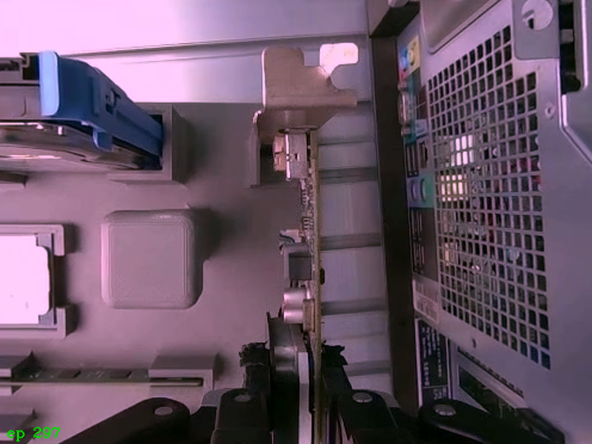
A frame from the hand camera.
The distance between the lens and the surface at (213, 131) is 272 millimeters.
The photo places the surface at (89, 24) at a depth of 270 millimeters.
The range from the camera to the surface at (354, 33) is 280 millimeters.
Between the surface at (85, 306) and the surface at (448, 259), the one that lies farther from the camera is the surface at (85, 306).
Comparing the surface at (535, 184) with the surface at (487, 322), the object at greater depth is the surface at (487, 322).
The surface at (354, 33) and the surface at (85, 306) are 226 millimeters apart.
